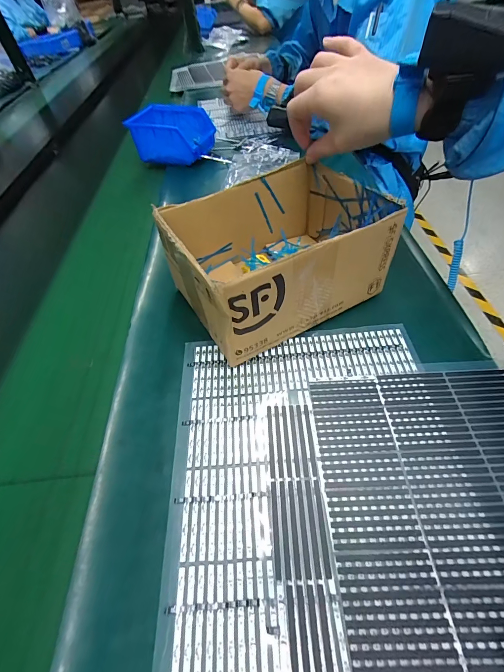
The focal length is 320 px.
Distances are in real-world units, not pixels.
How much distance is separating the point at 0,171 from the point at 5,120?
0.581m

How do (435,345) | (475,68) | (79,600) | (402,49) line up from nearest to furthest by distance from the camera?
(79,600), (475,68), (435,345), (402,49)

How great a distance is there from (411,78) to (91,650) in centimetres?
45.5

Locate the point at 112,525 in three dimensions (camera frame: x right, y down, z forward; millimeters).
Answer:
(-101, 137, 232)

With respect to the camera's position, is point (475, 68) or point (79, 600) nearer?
point (79, 600)

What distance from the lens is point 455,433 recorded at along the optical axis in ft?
0.847

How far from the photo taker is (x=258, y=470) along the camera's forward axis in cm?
25.0

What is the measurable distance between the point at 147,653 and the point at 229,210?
37.6cm

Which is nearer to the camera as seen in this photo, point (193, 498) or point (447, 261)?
point (193, 498)

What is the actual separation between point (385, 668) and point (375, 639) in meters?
0.012

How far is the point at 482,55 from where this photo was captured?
8.83 inches

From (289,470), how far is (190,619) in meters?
0.110

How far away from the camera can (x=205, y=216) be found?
354mm

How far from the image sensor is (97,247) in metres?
0.726

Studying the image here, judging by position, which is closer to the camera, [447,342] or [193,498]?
[193,498]

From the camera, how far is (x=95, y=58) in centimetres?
196.8

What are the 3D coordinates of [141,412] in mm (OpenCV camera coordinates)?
(-100, 69, 289)

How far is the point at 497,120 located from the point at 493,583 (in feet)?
1.065

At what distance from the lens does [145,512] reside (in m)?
0.237

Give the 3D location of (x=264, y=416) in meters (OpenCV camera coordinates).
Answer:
(0.011, 0.070, 0.279)

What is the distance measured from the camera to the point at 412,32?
54.3 centimetres

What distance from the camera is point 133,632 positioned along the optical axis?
196 millimetres

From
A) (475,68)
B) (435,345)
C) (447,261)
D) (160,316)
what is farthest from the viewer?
(447,261)
